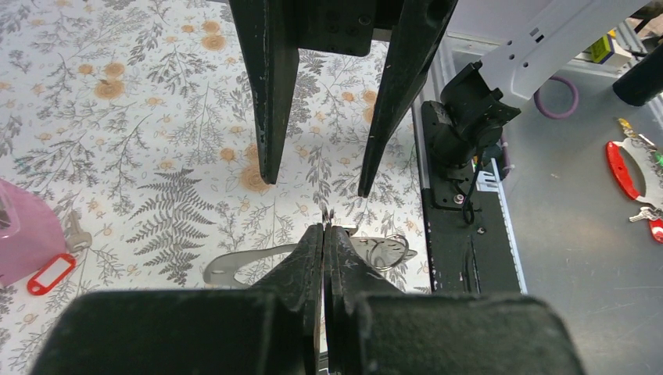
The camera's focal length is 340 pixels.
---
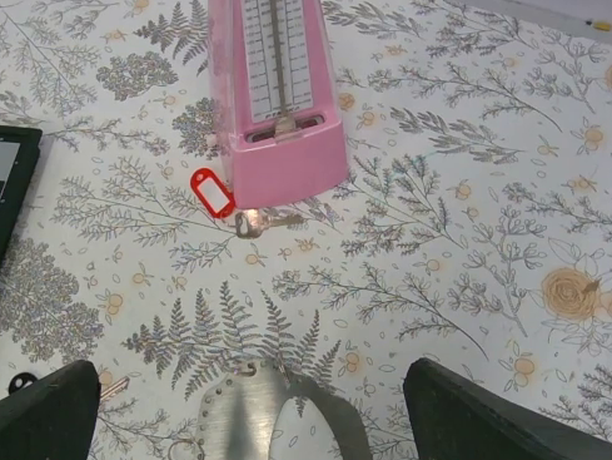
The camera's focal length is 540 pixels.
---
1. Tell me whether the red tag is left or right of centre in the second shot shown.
left
